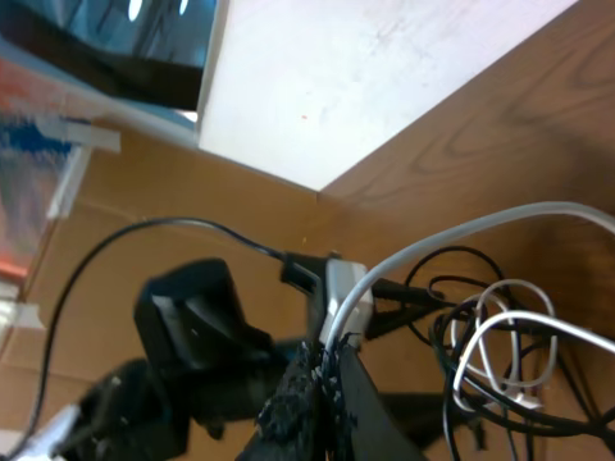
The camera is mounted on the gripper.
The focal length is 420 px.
distance from camera to the spot at (191, 114)?
1.051 metres
distance from camera to the spot at (238, 209)?
1.087 metres
distance from camera to the spot at (413, 92)?
0.649 metres
distance from camera to the spot at (48, 176)?
0.965 metres
distance from camera to the spot at (382, 350)?
0.591 metres
distance from camera to the spot at (361, 418)?
0.063 metres
